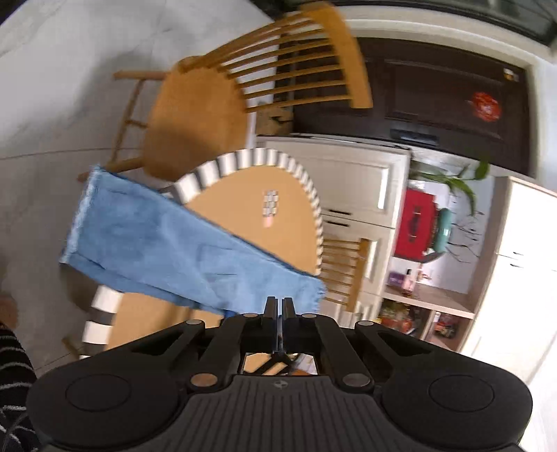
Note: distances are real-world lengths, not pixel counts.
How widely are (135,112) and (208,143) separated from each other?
415mm

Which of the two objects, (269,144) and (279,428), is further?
(269,144)

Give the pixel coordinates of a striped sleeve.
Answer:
(14, 382)

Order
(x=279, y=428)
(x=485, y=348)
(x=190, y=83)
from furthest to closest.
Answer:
(x=485, y=348), (x=190, y=83), (x=279, y=428)

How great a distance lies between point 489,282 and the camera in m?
1.135

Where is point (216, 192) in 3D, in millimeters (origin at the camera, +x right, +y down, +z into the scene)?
(-110, -89, 439)

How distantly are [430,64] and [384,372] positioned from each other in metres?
2.195

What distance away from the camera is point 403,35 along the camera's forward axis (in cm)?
131.4

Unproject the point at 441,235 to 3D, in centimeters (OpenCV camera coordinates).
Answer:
(95.4, -5.0, 135.5)

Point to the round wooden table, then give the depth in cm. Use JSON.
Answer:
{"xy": [265, 195], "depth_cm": 56.9}

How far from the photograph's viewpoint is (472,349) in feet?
3.939

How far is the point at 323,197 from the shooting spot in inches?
62.33

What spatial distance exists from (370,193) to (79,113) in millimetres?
1470

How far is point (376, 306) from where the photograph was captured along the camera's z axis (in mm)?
1533

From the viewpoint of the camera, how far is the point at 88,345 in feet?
0.916

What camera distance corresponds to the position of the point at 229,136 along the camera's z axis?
862 mm

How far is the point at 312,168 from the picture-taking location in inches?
62.24

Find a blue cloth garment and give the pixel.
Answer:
(167,250)

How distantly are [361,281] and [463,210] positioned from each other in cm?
82.3

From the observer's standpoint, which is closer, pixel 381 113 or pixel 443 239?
pixel 443 239

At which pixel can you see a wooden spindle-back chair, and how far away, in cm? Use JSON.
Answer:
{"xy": [209, 115], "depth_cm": 75.8}
